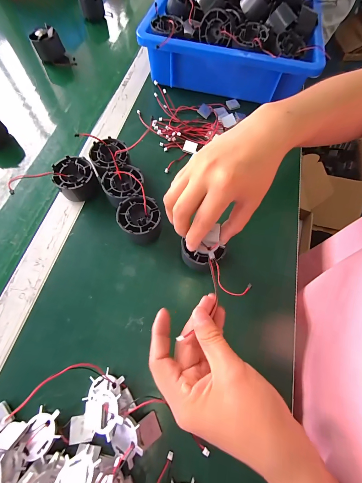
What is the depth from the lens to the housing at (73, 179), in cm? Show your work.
Opposite edges: (52, 179), (98, 179)
Physical size across the line of sight ≈ 6.2 cm
Apparent size = 98 − 52 = 46 px
Focal length ≈ 220 px
Depth = focal length × physical size ÷ apparent size = 220 × 6.2 ÷ 46 = 29.7 cm
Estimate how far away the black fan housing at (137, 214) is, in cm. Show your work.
Opposite edges: (116, 215), (160, 215)
Physical size across the line of sight ≈ 5.7 cm
Apparent size = 160 − 116 = 44 px
Depth = focal length × physical size ÷ apparent size = 220 × 5.7 ÷ 44 = 28.5 cm
